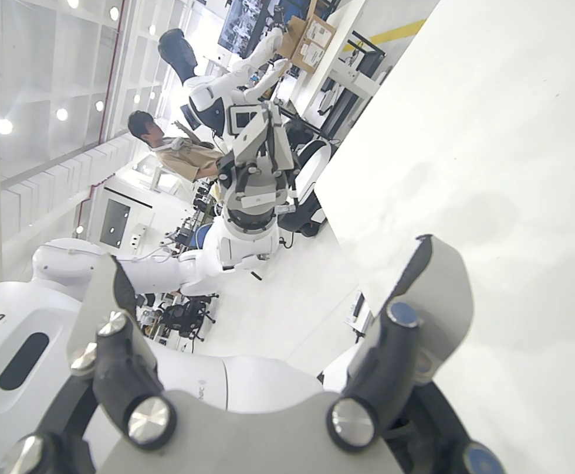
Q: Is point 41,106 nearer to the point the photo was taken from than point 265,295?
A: no
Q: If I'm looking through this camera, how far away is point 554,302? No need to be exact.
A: roughly 21 centimeters
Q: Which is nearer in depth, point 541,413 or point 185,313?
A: point 541,413
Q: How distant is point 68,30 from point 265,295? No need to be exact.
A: roughly 484 centimeters
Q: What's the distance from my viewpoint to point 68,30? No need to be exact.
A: roughly 361 centimeters
